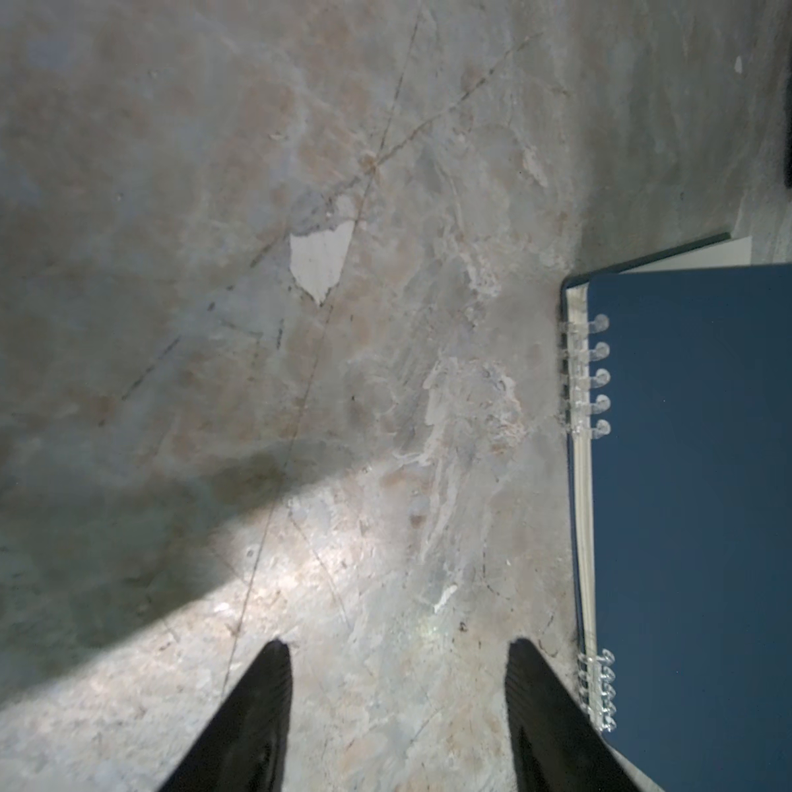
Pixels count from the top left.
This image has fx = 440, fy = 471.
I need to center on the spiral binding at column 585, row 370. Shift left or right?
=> right
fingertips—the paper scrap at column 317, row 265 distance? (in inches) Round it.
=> 3 in
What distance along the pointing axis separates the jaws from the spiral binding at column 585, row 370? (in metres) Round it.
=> 0.10 m
